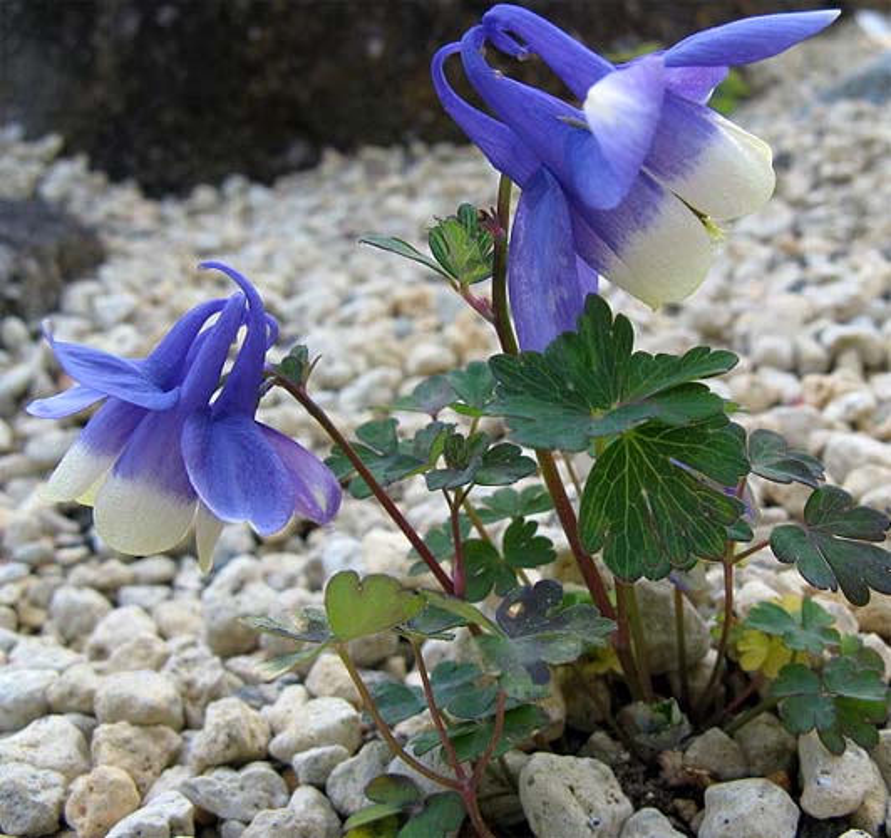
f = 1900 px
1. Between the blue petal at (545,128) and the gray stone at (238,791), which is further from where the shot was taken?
The gray stone is more distant.
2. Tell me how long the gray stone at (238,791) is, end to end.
around 1.6 cm
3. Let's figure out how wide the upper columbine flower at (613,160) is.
Best guess: 5.1 cm.
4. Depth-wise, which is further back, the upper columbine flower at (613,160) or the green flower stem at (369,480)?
The green flower stem.
